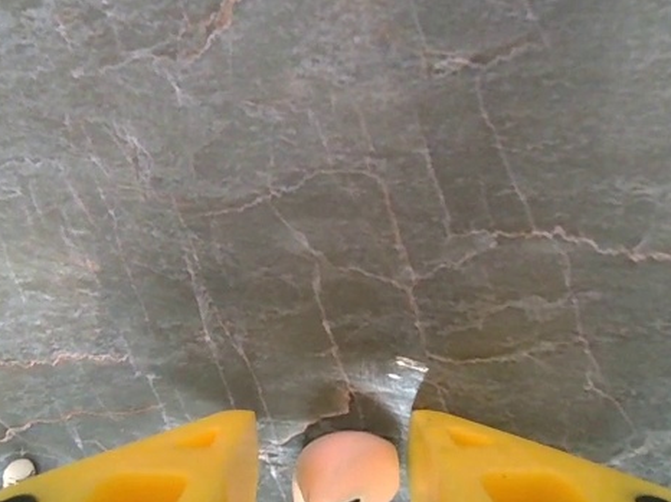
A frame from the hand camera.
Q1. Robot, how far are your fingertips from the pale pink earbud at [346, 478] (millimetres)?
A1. Roughly 8 mm.

